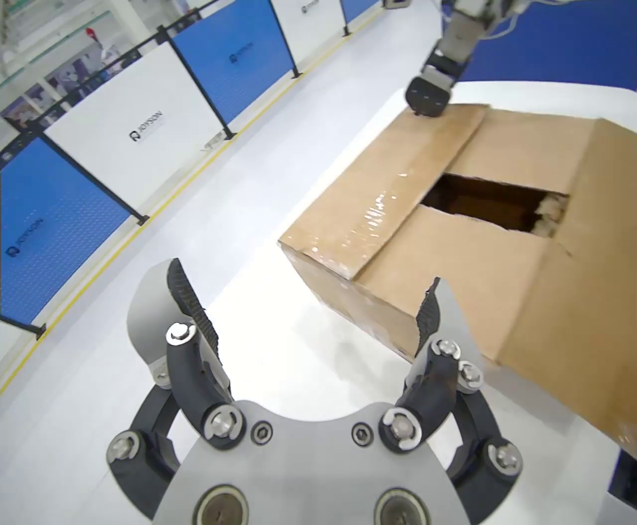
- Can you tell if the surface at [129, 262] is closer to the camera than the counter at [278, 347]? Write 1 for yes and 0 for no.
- 0
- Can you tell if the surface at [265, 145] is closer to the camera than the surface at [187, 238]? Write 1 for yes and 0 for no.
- 0
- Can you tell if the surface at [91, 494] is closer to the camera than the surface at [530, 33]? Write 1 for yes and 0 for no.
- 0
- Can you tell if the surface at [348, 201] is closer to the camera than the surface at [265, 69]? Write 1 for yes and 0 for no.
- 1
